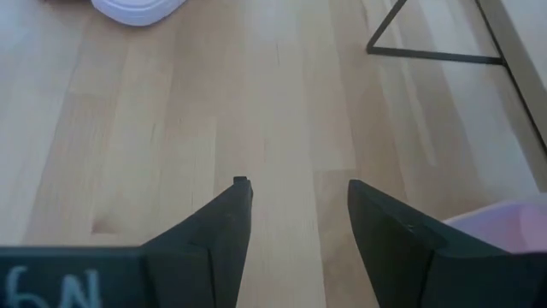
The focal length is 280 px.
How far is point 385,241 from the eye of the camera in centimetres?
7.9

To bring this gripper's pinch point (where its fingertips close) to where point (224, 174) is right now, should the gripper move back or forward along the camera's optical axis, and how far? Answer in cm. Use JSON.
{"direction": "forward", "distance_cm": 14.1}

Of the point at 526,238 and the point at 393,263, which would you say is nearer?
the point at 393,263

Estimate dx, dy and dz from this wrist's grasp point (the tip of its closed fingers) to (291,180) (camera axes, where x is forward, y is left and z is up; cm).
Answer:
(14.9, -0.7, -0.6)

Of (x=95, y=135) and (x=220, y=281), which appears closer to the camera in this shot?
(x=220, y=281)

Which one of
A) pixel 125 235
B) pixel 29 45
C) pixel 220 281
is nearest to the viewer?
pixel 220 281

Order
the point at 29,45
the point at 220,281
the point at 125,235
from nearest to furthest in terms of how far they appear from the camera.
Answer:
the point at 220,281, the point at 125,235, the point at 29,45

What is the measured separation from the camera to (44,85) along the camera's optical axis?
25.6 cm

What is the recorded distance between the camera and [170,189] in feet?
0.78

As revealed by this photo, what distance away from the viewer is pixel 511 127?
0.33m

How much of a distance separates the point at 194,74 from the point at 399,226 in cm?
26.3

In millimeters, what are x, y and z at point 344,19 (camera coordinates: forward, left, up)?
(357, -93, 174)

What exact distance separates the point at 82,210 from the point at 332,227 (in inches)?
8.17

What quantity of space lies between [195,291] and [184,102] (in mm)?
242

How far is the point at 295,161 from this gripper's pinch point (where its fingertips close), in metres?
0.16

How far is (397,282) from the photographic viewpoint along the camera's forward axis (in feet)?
0.24

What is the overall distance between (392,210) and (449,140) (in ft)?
0.90

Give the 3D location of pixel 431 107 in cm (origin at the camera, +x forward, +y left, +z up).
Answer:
(31.9, -18.3, 5.3)

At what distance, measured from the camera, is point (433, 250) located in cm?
6.1

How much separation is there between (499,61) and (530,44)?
25.4 centimetres

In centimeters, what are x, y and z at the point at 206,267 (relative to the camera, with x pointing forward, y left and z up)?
(6.3, 1.5, -2.6)

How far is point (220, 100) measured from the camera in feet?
0.92

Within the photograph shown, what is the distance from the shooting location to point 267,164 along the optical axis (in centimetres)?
26.0

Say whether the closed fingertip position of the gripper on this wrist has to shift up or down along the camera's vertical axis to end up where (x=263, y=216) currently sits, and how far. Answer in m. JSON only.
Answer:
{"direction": "down", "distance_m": 0.036}

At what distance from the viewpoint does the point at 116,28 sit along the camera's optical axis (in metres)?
0.30

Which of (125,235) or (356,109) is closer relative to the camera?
(125,235)

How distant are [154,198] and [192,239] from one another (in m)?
0.19
